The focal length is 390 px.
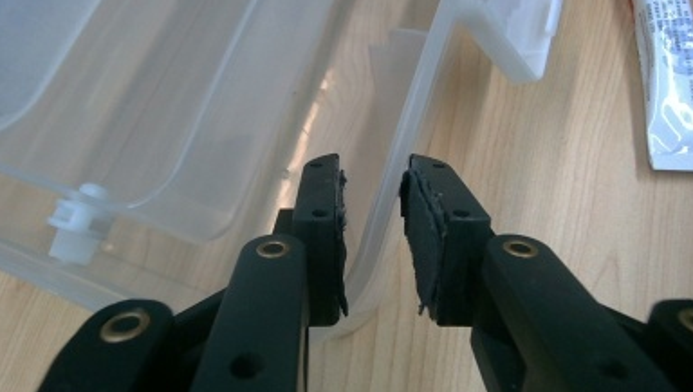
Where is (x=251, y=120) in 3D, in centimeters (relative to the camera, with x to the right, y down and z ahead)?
(-5.6, -4.5, 23.0)

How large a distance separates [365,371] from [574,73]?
18.8 cm

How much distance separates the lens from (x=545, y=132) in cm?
20.1

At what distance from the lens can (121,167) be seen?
234 millimetres

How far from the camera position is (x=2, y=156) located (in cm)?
24.6

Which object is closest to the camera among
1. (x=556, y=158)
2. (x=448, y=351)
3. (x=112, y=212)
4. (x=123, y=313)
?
(x=123, y=313)

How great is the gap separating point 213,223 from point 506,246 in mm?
171

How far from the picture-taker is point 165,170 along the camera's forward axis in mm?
228

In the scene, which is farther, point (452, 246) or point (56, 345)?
point (56, 345)

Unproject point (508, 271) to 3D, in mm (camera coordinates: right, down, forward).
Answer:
(28, 13, 68)

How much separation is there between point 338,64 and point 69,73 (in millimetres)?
186

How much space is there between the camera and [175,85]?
0.814 feet

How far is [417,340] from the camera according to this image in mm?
176

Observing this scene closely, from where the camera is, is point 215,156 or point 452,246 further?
point 215,156

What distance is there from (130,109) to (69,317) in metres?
0.127

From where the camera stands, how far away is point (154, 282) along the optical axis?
0.206m

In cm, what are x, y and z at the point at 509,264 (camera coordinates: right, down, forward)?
(2.9, 1.2, 7.0)

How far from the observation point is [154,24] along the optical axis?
0.269 meters

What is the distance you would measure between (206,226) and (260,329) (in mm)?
167

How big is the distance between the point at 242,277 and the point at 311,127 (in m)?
0.162

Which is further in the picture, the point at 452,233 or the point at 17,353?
the point at 17,353

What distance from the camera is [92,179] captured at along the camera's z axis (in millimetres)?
234

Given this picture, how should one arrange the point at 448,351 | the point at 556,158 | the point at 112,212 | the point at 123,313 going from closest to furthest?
the point at 123,313
the point at 448,351
the point at 556,158
the point at 112,212
